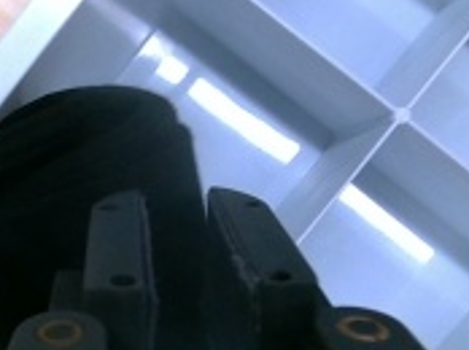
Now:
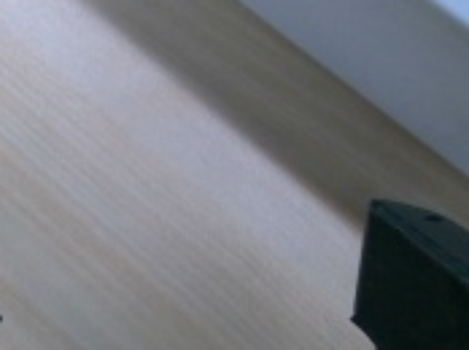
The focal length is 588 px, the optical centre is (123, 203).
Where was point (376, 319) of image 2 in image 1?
on the gripper
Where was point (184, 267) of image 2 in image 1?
out of view
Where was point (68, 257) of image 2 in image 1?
out of view
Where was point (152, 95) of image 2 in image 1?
out of view
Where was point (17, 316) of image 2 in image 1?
out of view
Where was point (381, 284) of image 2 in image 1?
on the gripper
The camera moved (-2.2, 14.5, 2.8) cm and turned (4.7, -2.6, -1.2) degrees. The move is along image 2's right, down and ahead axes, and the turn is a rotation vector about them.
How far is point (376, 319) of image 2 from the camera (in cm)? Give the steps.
In image 1: it moves with the camera, so can't triangulate
Depth by eye ≈ 9.5 cm
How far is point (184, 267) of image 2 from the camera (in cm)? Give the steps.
In image 1: out of view, so can't triangulate
Depth by eye ≈ 17.2 cm
